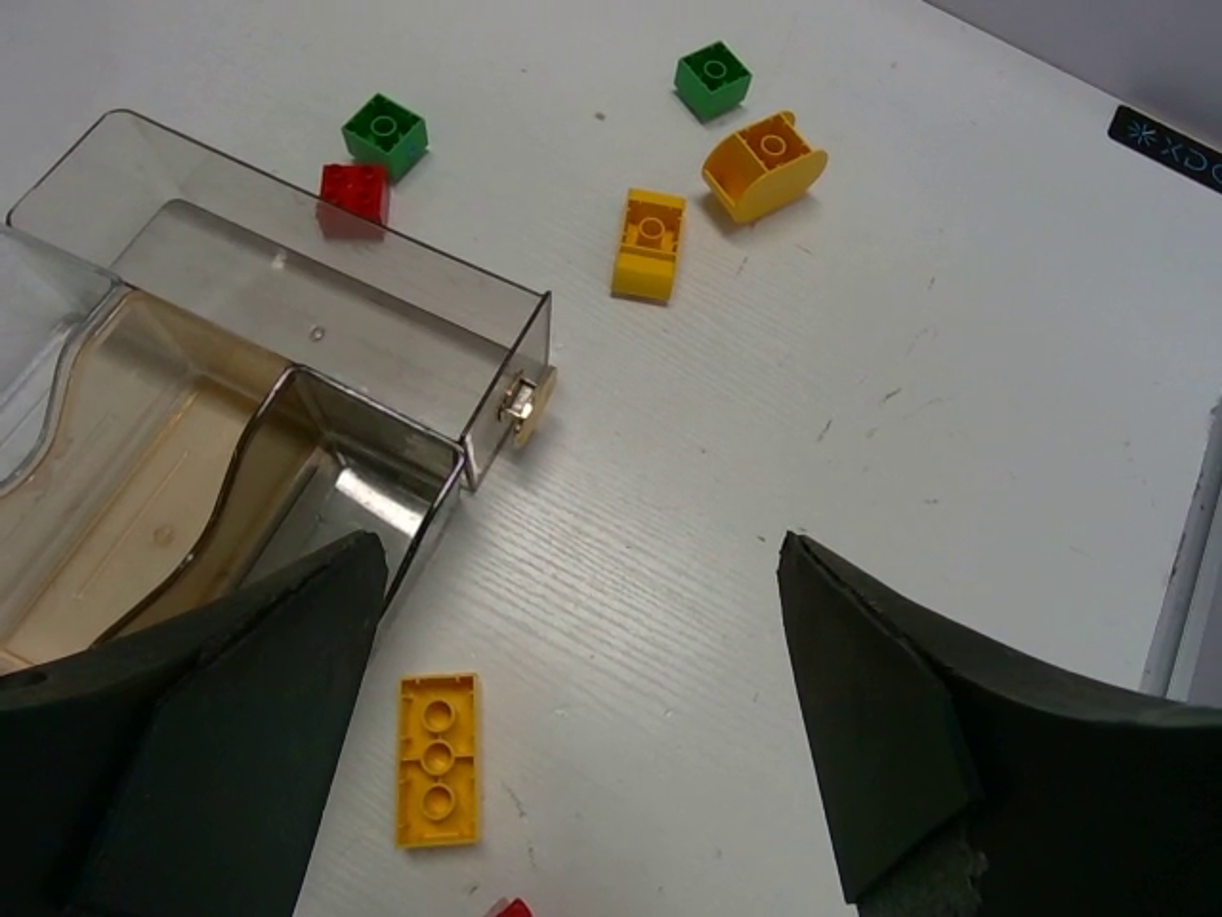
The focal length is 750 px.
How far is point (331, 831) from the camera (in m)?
0.302
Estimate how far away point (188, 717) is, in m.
0.083
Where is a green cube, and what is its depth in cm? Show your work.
Position in the image: (384, 134)
Endpoints: (359, 109), (413, 163)
Size in the image = sqrt((413 - 359)**2 + (163 - 109)**2) = 76 px
Real size ~ 4.0 cm
Distance from the camera = focal length * real size / size in the image = 750 * 4.0 / 76 = 39.5 cm
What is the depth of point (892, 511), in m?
0.375
